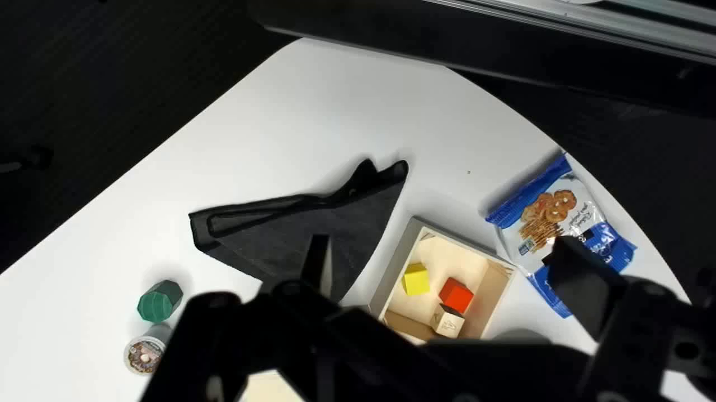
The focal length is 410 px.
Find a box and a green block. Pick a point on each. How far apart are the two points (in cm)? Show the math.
Box: pixel (453, 258), depth ~ 54.5 cm
Green block: pixel (160, 300), depth ~ 47.8 cm
Offset in the image plane ~ 35.9 cm
Depth offset = 54.5 - 47.8 = 6.7 cm
Straight-line distance = sqrt(offset in the image plane**2 + depth offset**2) = sqrt(35.9**2 + 6.7**2) = 36.5 cm
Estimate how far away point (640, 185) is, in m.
1.406
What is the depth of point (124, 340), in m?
0.523
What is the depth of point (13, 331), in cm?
50.7
